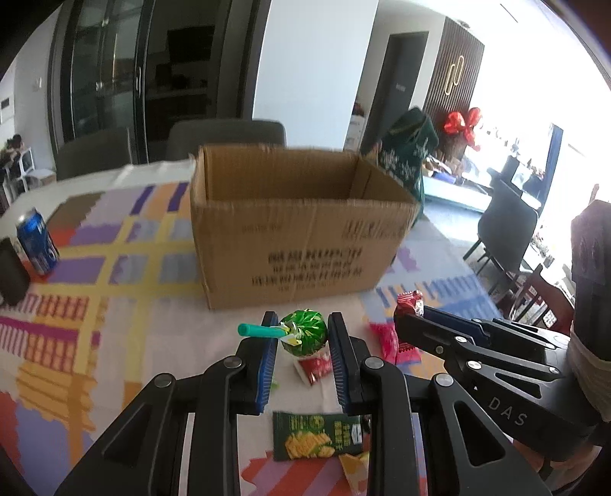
Ranking pixel [428, 225] and pixel [187, 374] by depth, the farther comes out as pixel [428, 225].
Ranking pixel [356, 111] and pixel [484, 204] by depth, the farther comes out as pixel [356, 111].
Ranking pixel [347, 454] and pixel [326, 76] by depth, the farther comes out as pixel [326, 76].
From the viewpoint of this photo, pixel [146, 109] is 218.9 cm away.
The segment joining pixel [146, 109] and pixel [356, 111] has a length of 309.7 cm.
